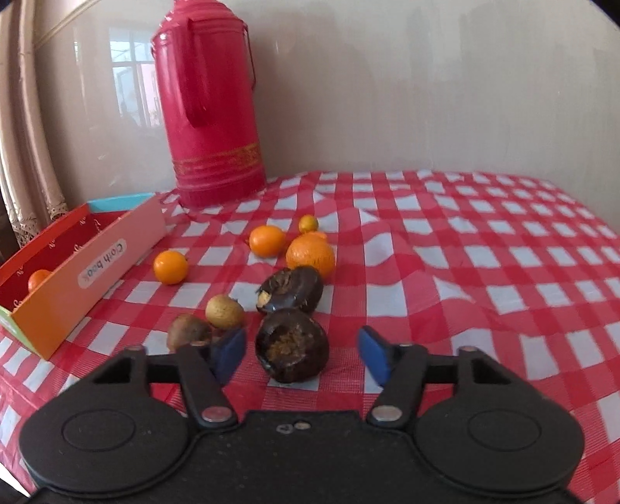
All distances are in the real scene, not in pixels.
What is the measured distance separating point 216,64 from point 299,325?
364 mm

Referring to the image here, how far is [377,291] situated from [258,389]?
0.12m

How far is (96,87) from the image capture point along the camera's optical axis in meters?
0.45

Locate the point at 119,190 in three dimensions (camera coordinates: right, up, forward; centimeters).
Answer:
(-45.4, 18.1, 59.2)

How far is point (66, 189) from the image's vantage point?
1.966ft

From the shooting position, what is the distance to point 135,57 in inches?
16.41

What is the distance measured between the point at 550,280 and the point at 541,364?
0.11 m

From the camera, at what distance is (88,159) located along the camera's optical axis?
55.2 cm

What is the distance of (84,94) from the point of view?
457 millimetres

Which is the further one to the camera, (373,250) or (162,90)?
(162,90)

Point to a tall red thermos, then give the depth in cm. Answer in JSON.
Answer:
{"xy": [211, 105], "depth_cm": 34.1}

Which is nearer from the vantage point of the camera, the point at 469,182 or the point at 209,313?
the point at 209,313

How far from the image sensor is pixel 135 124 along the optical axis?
0.50m

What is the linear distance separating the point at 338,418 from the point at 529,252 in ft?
1.00

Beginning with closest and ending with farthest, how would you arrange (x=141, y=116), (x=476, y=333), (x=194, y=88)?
(x=476, y=333) → (x=194, y=88) → (x=141, y=116)

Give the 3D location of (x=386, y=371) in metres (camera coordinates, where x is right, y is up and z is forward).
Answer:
(0.028, -0.036, 0.088)

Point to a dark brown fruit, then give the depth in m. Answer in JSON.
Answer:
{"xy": [293, 345], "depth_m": 0.157}

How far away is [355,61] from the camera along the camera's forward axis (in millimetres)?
407

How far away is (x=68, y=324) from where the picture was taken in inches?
8.02
